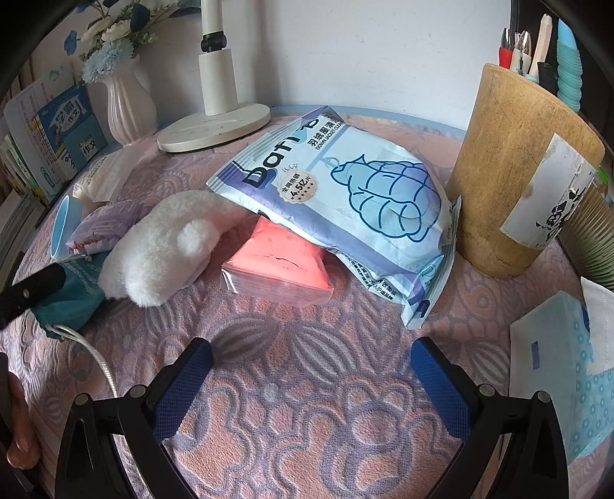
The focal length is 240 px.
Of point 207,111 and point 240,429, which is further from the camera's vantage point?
point 207,111

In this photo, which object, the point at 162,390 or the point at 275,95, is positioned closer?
the point at 162,390

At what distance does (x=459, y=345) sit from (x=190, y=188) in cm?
23.2

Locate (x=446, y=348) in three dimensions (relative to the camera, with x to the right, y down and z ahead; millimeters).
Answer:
(72, 41, 107)

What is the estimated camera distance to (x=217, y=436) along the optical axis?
0.282 feet

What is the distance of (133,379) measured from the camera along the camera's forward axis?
97 millimetres

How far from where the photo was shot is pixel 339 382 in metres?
0.102

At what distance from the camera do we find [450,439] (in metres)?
0.080

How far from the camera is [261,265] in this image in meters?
0.114

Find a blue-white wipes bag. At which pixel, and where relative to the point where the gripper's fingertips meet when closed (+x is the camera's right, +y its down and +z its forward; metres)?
[344,187], offset (0.014, -0.074, -0.028)

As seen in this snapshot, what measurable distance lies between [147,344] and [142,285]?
1.76 inches

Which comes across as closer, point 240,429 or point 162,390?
point 162,390

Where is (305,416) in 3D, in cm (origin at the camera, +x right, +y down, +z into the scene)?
(-0.2, 6.6, 9.3)

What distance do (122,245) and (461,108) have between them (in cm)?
46.5

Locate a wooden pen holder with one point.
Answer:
(517, 173)

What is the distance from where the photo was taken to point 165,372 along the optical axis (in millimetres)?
73

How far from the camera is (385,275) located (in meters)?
0.105

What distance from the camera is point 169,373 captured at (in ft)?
0.238

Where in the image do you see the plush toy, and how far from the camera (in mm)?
(164, 249), 97 mm

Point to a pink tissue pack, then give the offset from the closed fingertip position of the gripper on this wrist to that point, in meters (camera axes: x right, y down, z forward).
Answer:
(279, 265), offset (-0.016, -0.039, -0.015)

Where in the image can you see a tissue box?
(568, 364)

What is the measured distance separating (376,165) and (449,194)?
7.8 centimetres
